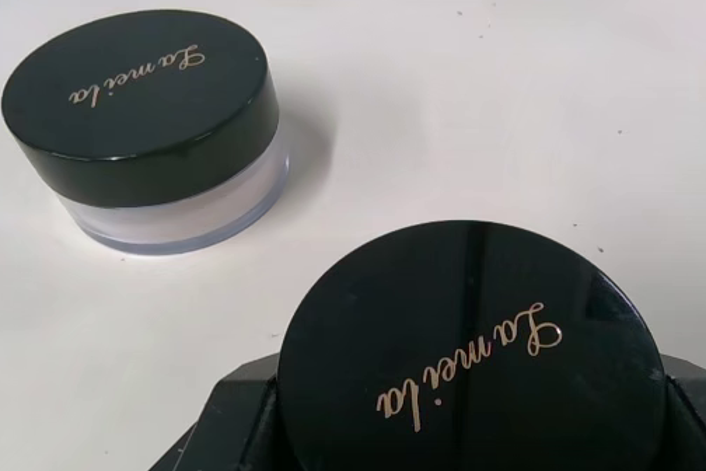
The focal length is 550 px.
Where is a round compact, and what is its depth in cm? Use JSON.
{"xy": [143, 114], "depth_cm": 10.7}
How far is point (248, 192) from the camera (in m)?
0.126
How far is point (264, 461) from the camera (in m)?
0.066
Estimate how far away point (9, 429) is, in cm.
10.3
